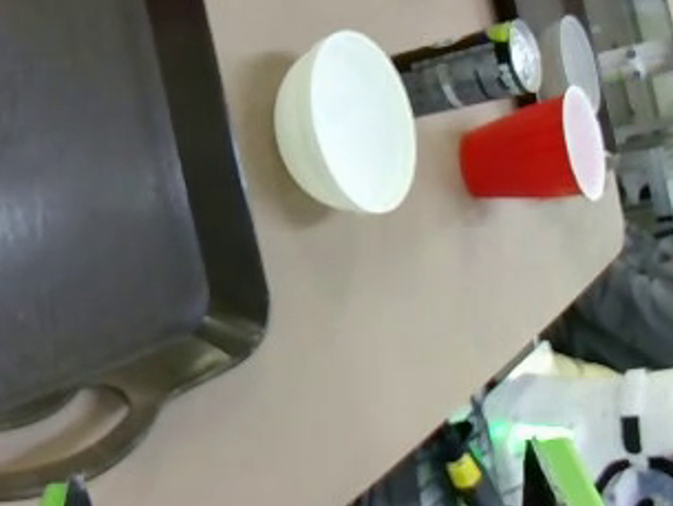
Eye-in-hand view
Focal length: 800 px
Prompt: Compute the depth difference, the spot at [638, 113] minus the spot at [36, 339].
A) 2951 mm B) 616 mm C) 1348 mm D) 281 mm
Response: A

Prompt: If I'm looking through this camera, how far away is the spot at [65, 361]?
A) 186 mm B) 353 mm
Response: B

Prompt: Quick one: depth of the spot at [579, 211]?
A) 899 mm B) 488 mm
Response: A

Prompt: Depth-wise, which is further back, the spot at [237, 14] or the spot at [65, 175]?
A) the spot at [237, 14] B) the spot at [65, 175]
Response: A

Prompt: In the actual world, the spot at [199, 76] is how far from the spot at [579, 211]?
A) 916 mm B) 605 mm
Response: B

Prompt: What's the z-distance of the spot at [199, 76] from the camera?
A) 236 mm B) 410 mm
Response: B

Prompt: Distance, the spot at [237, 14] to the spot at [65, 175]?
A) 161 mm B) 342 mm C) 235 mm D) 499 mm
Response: A

